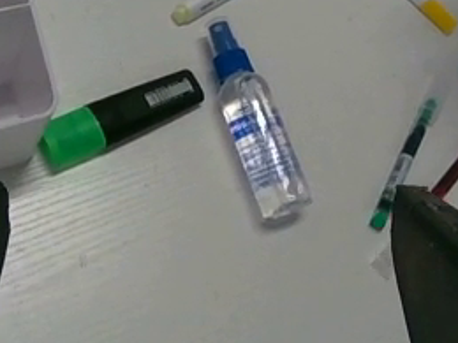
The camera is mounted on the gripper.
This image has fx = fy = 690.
Question: gripper aperture needed for the green highlighter near (118, 118)? Answer in millimeters. No need to be exact. Leave out the unit.
Answer: 27

